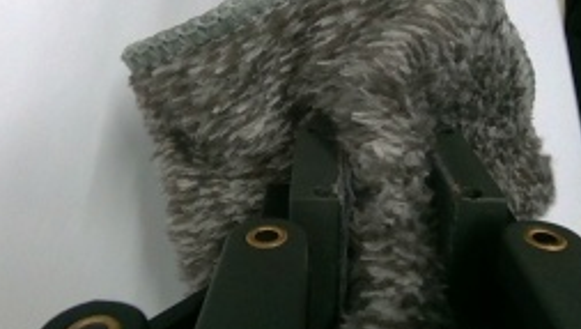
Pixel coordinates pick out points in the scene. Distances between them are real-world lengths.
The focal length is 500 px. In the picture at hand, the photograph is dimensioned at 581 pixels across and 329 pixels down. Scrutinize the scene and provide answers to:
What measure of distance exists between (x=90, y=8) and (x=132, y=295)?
0.09 metres

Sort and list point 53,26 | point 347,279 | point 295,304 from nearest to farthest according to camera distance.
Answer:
1. point 295,304
2. point 347,279
3. point 53,26

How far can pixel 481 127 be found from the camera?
0.10 meters

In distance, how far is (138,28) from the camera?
15.6 cm

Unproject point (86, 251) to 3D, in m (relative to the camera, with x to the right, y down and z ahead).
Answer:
(-0.054, 0.023, 0.138)

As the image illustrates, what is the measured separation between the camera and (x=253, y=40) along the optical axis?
9.0 cm

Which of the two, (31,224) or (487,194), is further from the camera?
(31,224)

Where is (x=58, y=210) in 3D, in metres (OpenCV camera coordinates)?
(-0.062, 0.012, 0.140)

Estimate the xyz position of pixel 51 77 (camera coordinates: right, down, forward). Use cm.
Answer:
(-6.9, -2.6, 14.9)

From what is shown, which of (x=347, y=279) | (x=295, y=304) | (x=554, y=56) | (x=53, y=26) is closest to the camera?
(x=295, y=304)

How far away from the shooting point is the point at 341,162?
0.09 meters

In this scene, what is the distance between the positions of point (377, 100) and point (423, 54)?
1.2 cm

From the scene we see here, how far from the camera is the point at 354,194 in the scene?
3.30 inches

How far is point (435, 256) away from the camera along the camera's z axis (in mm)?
80

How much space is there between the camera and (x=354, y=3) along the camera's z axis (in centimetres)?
8.7

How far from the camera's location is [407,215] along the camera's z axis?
8.1 centimetres

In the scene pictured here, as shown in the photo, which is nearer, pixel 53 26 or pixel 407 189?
pixel 407 189

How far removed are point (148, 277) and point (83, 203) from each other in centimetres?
2.7

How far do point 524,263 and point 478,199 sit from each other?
0.01 metres

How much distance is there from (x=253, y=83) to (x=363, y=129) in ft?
0.07

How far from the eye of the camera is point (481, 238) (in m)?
0.07
